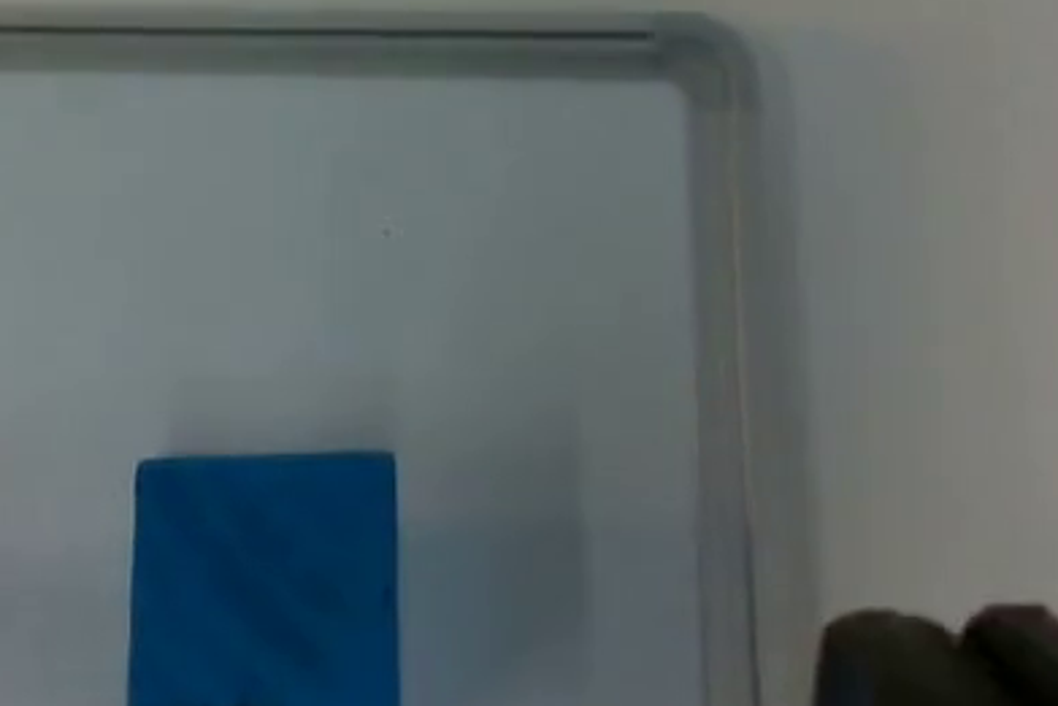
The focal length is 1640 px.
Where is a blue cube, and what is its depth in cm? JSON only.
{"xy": [266, 599], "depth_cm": 30.0}
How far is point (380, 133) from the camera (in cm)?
39.2
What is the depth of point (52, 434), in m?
0.369
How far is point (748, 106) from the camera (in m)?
0.390
